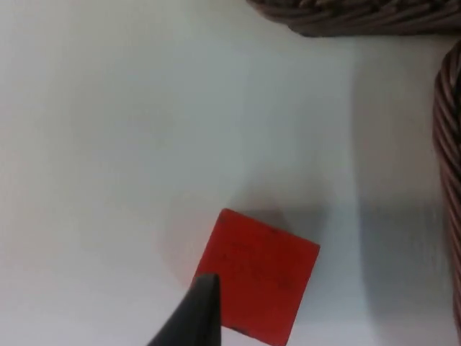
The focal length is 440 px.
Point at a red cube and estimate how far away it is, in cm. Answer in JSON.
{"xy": [263, 263], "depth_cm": 19.9}
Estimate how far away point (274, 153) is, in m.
0.254
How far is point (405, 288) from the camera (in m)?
0.246
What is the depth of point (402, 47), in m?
0.264
